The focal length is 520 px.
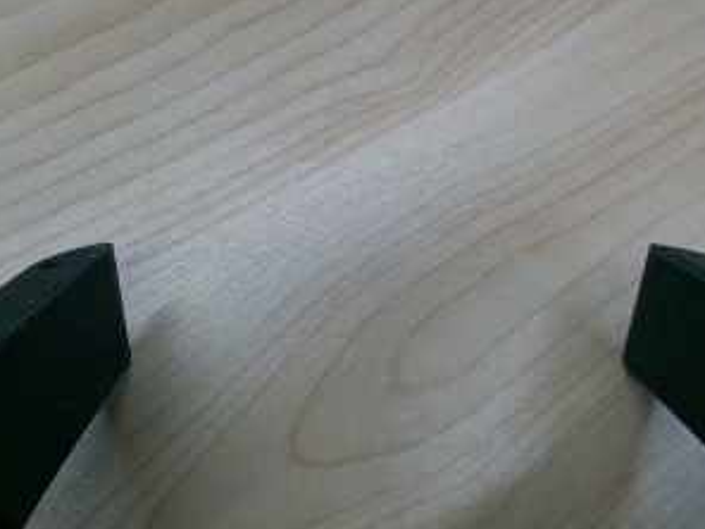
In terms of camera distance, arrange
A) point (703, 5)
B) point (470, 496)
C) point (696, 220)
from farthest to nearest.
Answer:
point (703, 5) > point (696, 220) > point (470, 496)

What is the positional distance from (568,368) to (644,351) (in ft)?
0.046

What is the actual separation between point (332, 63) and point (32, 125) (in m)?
0.071

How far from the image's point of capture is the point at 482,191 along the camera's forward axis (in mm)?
112

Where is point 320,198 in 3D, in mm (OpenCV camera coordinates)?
(-7, -14, 110)

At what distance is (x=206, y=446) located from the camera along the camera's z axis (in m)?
0.090

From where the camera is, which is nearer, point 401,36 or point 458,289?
point 458,289

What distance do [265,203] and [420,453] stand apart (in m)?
0.058

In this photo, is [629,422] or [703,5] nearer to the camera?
[629,422]

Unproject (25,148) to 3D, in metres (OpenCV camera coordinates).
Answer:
(-0.074, -0.026, 0.113)

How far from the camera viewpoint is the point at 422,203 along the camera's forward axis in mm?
110

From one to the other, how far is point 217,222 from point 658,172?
0.316 feet

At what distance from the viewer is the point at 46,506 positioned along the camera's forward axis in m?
0.084

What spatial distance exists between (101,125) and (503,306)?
97 millimetres

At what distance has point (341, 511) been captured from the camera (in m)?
0.086

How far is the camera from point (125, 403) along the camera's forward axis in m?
0.092

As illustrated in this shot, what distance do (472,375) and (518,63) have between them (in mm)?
78

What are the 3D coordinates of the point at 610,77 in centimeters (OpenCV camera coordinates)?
(6.2, -4.5, 12.6)

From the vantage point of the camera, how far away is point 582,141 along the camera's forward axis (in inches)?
4.66

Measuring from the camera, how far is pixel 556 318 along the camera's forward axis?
0.332 feet

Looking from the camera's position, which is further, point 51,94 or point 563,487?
point 51,94

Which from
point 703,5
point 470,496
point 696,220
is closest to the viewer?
point 470,496

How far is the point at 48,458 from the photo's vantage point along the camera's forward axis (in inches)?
2.54
